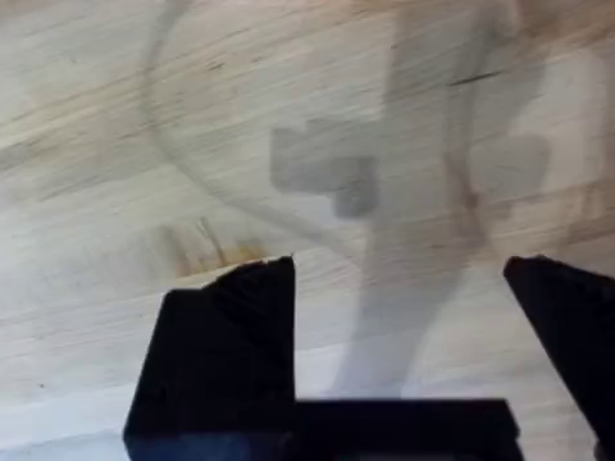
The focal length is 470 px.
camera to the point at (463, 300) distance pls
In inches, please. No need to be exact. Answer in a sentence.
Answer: Seen from the camera, the point at (463, 300) lies at a depth of 15 in.
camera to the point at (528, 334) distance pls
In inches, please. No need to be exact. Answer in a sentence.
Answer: Seen from the camera, the point at (528, 334) lies at a depth of 15 in.
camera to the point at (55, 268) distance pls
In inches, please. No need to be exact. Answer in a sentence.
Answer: Seen from the camera, the point at (55, 268) lies at a depth of 15 in.
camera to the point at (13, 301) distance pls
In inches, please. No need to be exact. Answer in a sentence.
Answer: Seen from the camera, the point at (13, 301) lies at a depth of 16 in.
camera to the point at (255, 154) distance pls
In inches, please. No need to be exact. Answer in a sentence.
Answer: Seen from the camera, the point at (255, 154) lies at a depth of 14 in.
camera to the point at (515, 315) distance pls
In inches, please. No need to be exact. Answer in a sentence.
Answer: Seen from the camera, the point at (515, 315) lies at a depth of 15 in.
